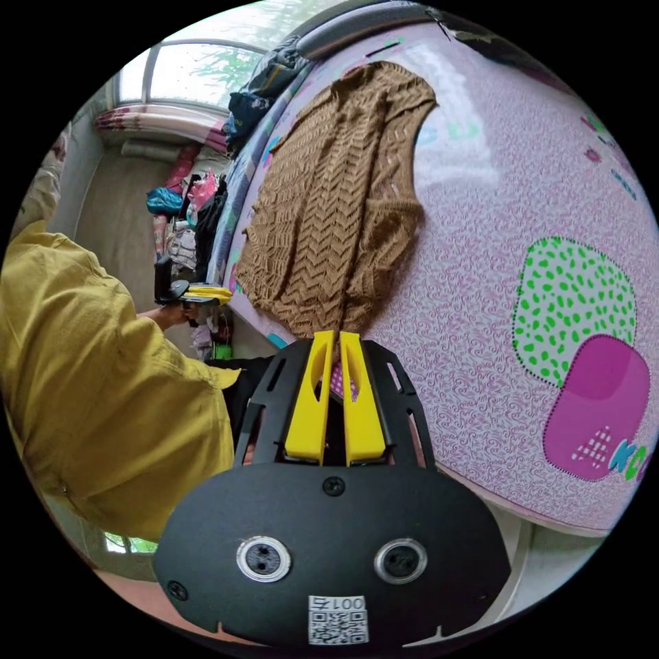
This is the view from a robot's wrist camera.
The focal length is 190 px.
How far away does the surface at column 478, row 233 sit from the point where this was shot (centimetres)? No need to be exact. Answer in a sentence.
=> Seen from the camera, the surface at column 478, row 233 lies at a depth of 11 cm.
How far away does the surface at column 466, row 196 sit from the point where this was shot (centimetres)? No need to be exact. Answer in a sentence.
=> The surface at column 466, row 196 has a depth from the camera of 12 cm.
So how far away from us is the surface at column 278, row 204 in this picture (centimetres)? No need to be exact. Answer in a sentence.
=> The surface at column 278, row 204 has a depth from the camera of 36 cm.
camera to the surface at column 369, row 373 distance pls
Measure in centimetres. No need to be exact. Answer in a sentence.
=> The surface at column 369, row 373 appears at a camera distance of 9 cm.
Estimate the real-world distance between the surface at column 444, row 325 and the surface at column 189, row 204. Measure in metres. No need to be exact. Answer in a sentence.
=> Taking depth into account, the surface at column 444, row 325 and the surface at column 189, row 204 are 1.92 m apart.
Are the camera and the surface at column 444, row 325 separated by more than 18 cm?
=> no
